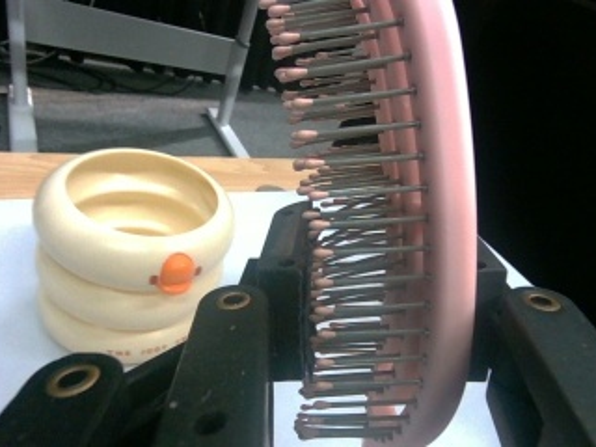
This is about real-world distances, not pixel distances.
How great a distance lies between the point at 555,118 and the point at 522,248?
0.38 metres

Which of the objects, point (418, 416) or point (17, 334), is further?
point (17, 334)

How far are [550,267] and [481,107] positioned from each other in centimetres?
55.2

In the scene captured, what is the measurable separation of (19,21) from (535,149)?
161.1 centimetres

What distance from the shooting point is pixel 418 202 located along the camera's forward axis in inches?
2.95

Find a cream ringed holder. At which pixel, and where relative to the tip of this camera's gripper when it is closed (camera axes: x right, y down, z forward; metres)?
[131, 246], offset (-0.096, 0.003, 0.084)

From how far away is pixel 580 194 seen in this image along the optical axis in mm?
988

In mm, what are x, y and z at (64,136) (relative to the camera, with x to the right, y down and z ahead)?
(-811, -303, 1463)

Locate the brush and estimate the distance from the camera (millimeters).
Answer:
(434,231), 71 millimeters

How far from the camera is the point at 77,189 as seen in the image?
233 mm

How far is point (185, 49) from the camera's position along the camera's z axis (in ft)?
5.27

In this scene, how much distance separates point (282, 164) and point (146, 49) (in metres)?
1.28

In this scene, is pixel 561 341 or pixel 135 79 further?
pixel 135 79

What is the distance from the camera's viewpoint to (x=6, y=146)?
1.32 metres

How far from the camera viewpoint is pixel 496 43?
3.991 feet

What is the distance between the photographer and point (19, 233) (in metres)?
0.30

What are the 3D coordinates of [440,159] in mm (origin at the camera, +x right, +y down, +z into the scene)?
(25, -11, 69)

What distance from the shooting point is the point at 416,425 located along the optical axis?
3.17 inches
